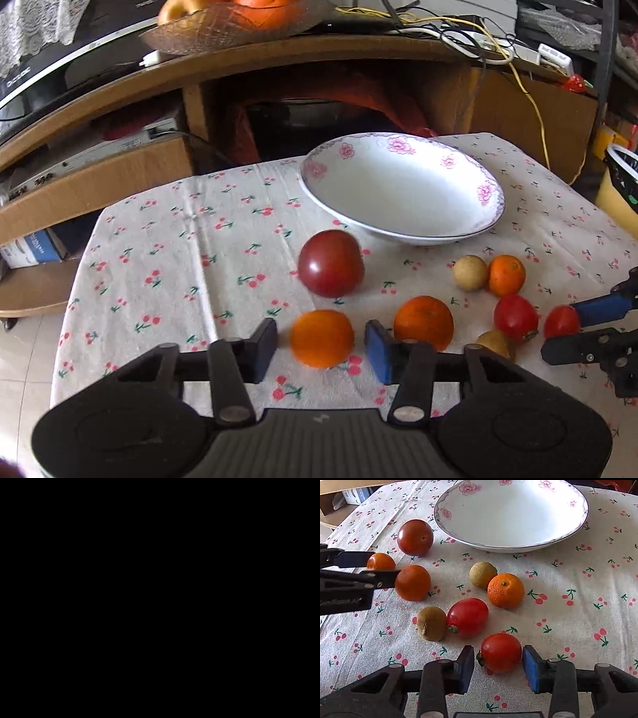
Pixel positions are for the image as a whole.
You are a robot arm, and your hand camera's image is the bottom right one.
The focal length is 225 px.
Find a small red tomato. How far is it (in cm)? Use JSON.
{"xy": [501, 651], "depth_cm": 14.8}
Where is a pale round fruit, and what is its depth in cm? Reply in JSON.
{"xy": [483, 575], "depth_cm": 20.1}
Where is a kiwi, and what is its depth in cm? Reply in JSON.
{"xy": [431, 622], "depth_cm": 17.0}
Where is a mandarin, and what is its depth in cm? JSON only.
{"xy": [506, 590], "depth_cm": 18.2}
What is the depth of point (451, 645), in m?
0.178
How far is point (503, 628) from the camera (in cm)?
18.4
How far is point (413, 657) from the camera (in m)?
0.172
